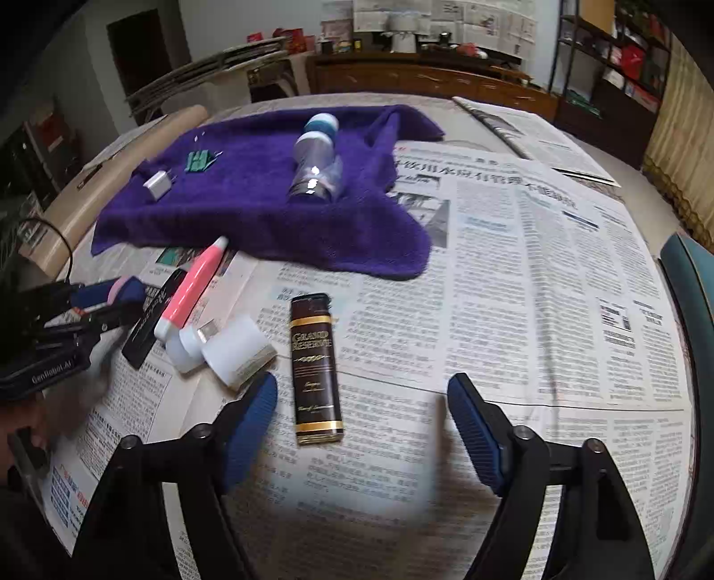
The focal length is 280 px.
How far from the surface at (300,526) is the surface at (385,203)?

Around 7.1 in

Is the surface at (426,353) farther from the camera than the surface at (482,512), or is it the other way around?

The surface at (426,353)

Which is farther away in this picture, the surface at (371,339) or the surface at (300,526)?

The surface at (371,339)

